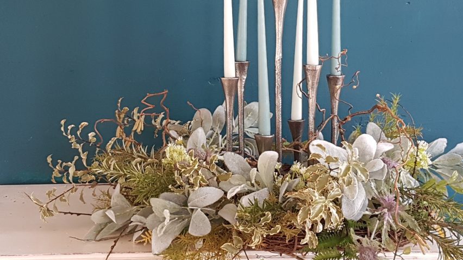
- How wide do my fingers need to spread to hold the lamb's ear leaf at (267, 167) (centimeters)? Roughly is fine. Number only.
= 3
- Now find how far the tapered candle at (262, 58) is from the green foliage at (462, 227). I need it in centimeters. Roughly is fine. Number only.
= 41
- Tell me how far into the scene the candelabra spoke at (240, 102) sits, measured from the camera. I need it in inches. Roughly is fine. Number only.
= 51
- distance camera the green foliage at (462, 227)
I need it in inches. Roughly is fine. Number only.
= 47
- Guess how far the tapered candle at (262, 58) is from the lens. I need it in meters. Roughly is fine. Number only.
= 1.25
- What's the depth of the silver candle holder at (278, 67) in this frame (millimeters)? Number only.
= 1267
